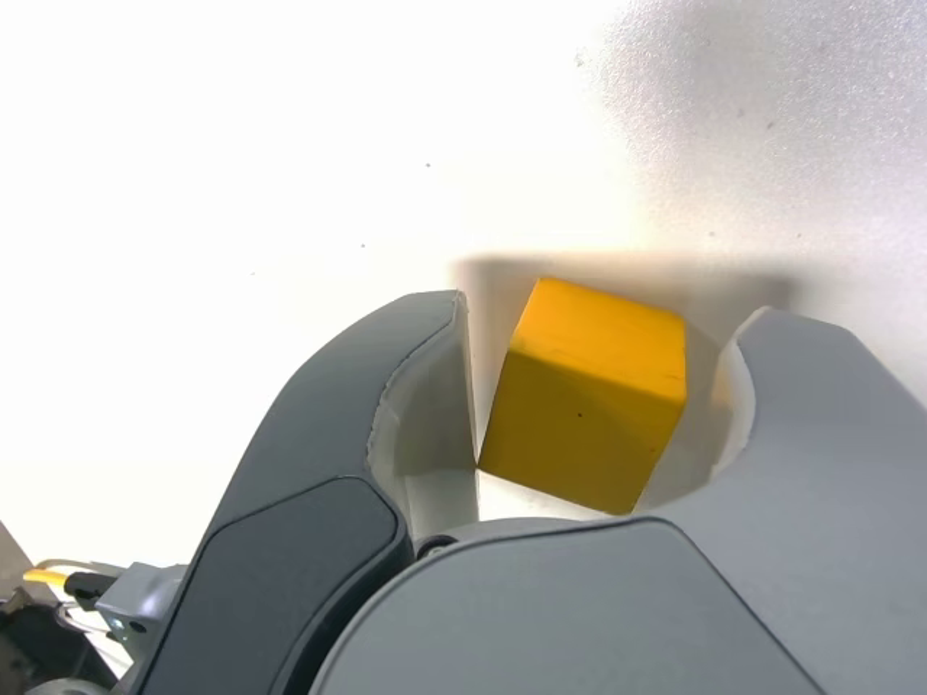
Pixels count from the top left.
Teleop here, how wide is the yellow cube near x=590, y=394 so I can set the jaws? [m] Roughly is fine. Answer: around 0.04 meters
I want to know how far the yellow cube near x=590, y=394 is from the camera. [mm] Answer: around 125 millimeters
